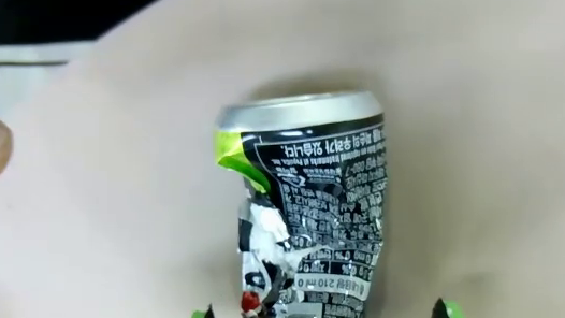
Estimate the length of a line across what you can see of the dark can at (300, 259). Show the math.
Real span ≈ 4.4 cm
Opposite edges: (242, 265), (381, 252)
Span in the image = √((381 − 242)² + (265 − 252)²) = 140 px
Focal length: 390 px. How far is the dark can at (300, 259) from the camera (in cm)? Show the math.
Depth = focal length × real span ÷ span in the image = 390 × 4.4 ÷ 140 = 12.3 cm
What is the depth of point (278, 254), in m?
0.12
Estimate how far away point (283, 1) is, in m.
0.12
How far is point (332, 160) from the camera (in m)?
0.10
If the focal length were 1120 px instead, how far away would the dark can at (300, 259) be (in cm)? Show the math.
Depth = focal length × real span ÷ span in the image = 1120 × 4.4 ÷ 140 = 35.2 cm
